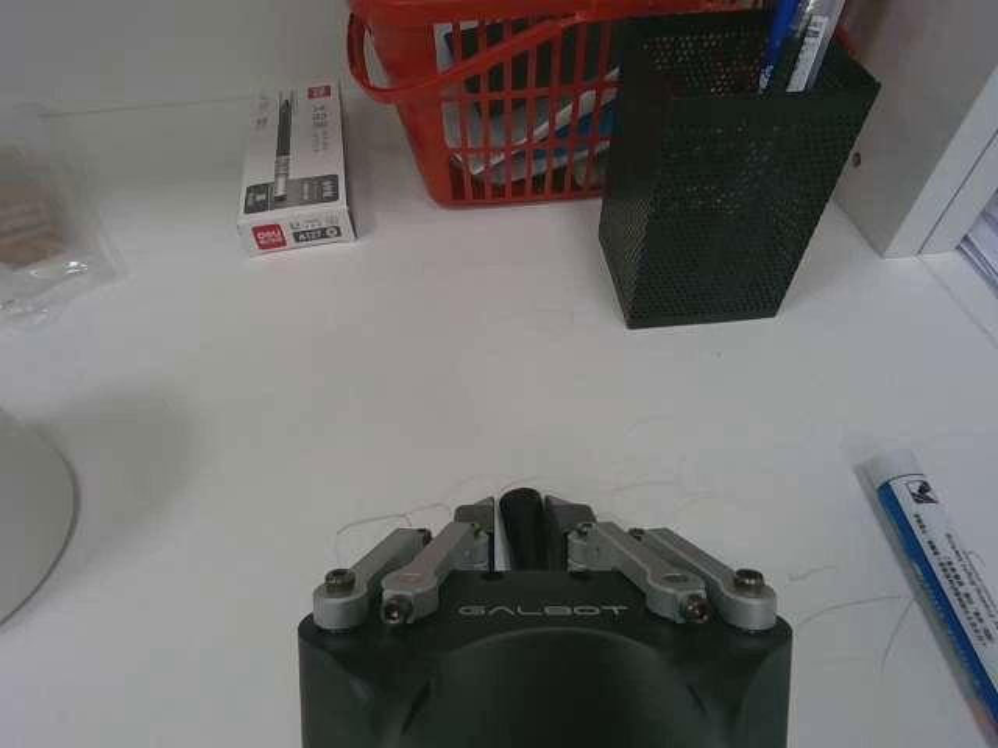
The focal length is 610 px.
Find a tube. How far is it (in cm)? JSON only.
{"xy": [936, 546], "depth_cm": 20.3}
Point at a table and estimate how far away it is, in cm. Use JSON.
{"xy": [392, 391], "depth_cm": 26.4}
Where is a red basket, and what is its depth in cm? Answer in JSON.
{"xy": [485, 109], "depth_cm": 29.1}
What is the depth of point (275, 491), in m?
0.235
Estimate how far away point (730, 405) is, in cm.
25.4
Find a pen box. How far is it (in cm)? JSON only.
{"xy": [298, 170], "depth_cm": 33.2}
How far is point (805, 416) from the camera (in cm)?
25.0
